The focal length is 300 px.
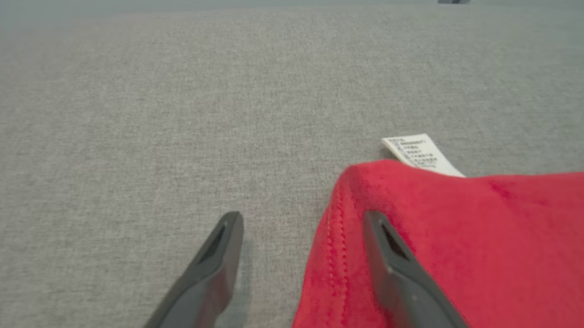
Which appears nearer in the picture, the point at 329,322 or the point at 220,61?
the point at 329,322

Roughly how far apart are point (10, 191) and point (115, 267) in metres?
0.072

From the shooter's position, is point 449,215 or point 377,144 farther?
point 377,144

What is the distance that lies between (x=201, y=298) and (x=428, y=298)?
0.177ft

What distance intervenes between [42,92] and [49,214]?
97 mm

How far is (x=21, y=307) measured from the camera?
10.6cm

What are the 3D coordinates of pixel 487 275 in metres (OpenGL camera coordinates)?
(0.068, -0.039, -0.097)

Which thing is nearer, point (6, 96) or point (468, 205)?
point (468, 205)

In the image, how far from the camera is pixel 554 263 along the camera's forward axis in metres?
0.099

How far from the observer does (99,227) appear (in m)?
0.126

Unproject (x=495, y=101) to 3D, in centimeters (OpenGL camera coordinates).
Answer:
(11.7, 3.6, -17.0)

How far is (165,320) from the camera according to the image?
0.065 meters

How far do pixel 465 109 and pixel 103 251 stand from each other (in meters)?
0.188

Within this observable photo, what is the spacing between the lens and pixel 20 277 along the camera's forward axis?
113mm

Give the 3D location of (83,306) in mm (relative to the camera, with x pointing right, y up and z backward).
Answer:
(-75, -51, -105)

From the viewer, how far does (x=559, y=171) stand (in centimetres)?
13.6

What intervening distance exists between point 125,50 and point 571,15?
14.01 inches

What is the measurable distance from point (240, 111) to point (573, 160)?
0.568ft

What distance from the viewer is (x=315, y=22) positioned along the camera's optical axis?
9.37 inches

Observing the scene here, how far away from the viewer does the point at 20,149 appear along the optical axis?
0.519 ft

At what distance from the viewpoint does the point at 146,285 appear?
4.29 inches

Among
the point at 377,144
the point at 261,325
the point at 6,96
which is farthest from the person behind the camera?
the point at 6,96

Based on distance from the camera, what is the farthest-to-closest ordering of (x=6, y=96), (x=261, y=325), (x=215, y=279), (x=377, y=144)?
1. (x=6, y=96)
2. (x=377, y=144)
3. (x=261, y=325)
4. (x=215, y=279)
